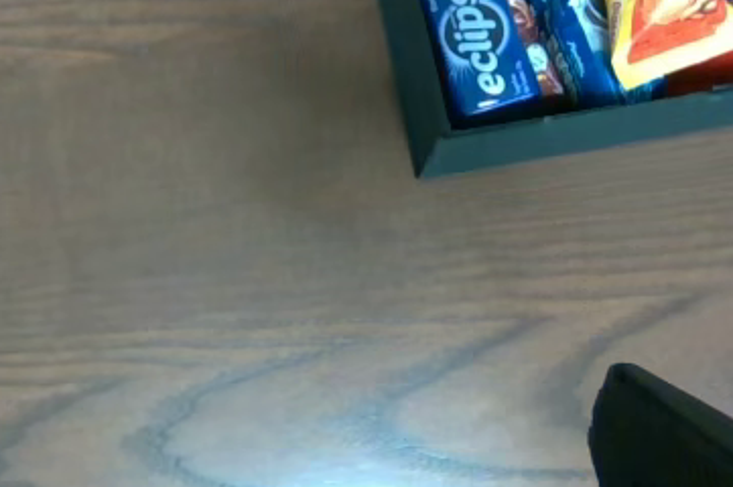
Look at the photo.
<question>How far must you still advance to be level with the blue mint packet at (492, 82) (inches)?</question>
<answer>8.3 in</answer>
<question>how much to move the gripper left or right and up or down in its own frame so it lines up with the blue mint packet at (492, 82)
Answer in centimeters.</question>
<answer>Right 9.4 cm, down 2.4 cm</answer>
